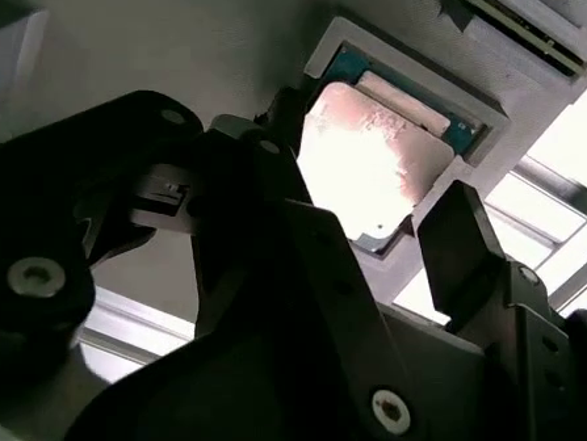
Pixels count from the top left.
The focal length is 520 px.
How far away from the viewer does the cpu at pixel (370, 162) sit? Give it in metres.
approximately 0.15 m

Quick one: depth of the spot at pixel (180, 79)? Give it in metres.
approximately 0.15 m

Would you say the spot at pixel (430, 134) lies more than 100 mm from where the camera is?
yes

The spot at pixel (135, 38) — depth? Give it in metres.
approximately 0.15 m

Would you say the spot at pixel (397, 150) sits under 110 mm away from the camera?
no

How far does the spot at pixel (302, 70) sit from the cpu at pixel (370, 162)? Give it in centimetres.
approximately 3 cm

